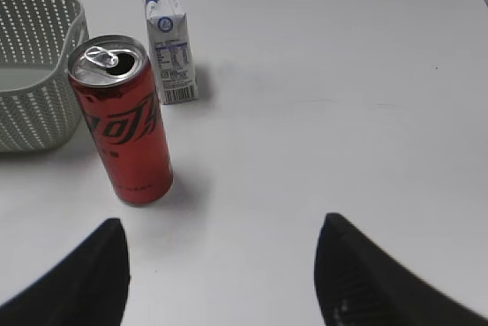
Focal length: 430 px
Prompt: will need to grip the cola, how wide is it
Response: Close to 5.3 cm.

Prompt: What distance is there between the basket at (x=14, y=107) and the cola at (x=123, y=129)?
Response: 11.5 cm

